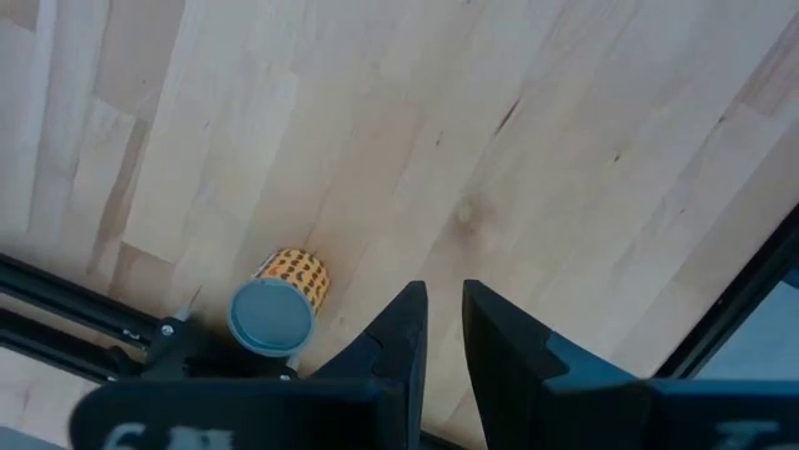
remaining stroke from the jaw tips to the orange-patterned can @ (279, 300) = 15.8 cm.
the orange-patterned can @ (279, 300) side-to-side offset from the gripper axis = Left: 10.0 cm.
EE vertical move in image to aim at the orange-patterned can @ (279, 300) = Down.
